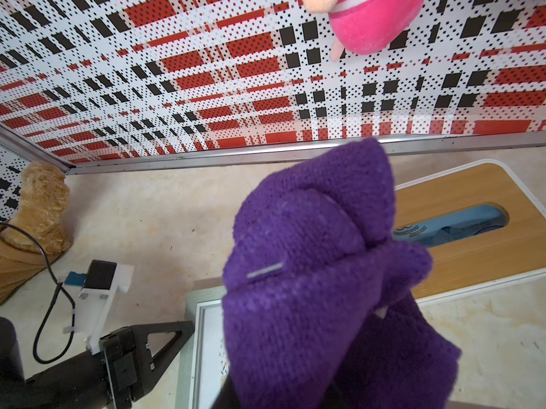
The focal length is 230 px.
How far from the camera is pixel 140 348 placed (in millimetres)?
263

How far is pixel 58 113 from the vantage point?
486mm

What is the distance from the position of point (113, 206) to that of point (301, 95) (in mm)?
468

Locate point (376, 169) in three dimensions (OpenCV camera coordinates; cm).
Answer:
(3.1, -1.0, 6.9)

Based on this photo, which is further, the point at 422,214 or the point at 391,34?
the point at 422,214

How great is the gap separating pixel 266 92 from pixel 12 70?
1.478ft

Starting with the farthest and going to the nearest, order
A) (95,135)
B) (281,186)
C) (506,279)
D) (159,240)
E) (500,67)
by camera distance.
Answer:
(95,135) → (159,240) → (500,67) → (506,279) → (281,186)

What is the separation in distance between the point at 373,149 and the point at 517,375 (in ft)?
1.049

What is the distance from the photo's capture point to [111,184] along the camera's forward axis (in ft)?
1.862

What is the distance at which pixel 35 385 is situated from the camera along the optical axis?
0.216 meters

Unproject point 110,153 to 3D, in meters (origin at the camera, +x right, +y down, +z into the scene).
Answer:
(-0.413, -0.122, 0.580)

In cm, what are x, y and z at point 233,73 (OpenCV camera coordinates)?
(-6.3, -19.4, 36.0)

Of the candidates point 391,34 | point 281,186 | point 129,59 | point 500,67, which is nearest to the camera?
point 281,186

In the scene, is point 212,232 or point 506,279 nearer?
point 506,279

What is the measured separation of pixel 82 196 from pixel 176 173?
26.8 cm

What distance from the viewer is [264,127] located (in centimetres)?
44.8

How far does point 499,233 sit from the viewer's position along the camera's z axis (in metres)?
0.236

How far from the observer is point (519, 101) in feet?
1.078

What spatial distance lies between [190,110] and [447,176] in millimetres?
426

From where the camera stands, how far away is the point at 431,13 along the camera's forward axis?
0.267m

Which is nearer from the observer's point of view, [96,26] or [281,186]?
[281,186]

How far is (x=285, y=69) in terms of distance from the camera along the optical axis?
34.5 centimetres

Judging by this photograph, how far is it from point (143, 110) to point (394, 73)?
1.466ft
